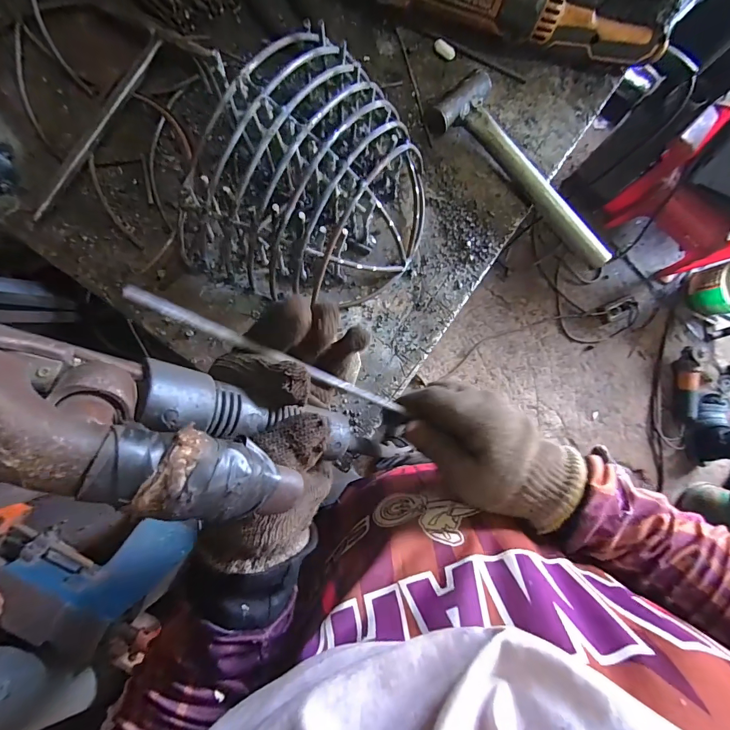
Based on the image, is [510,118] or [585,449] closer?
[510,118]

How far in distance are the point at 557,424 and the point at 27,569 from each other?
1474 mm

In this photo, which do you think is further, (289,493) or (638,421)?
(638,421)

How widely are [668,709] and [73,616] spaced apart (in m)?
1.012

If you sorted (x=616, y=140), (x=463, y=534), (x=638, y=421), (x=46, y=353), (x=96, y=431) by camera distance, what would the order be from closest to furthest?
(x=96, y=431) → (x=46, y=353) → (x=463, y=534) → (x=616, y=140) → (x=638, y=421)

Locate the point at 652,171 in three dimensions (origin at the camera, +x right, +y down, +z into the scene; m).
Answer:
(0.900, -0.608, 1.231)

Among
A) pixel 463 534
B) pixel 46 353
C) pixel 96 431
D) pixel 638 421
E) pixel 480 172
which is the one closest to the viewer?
pixel 96 431

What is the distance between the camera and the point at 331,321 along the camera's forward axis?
24.1 cm

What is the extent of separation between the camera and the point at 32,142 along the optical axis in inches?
14.58

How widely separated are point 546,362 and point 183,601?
1350 mm

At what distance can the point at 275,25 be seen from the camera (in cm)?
41.4

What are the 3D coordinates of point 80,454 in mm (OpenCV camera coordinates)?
(-89, 28, 123)

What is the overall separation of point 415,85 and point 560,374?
117.9cm

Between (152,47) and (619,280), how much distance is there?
1.547m

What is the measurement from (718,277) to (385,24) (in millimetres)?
1451

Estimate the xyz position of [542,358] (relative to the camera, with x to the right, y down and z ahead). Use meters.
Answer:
(0.614, -0.022, 1.360)

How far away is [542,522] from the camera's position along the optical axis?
0.283 m

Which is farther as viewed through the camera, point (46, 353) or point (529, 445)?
point (529, 445)

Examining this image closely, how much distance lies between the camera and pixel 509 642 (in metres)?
0.166

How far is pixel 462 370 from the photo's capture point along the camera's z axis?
1333 millimetres

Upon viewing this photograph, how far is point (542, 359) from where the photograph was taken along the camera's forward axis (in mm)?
1360

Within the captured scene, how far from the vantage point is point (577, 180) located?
54.44 inches

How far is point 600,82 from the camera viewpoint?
1.482 feet
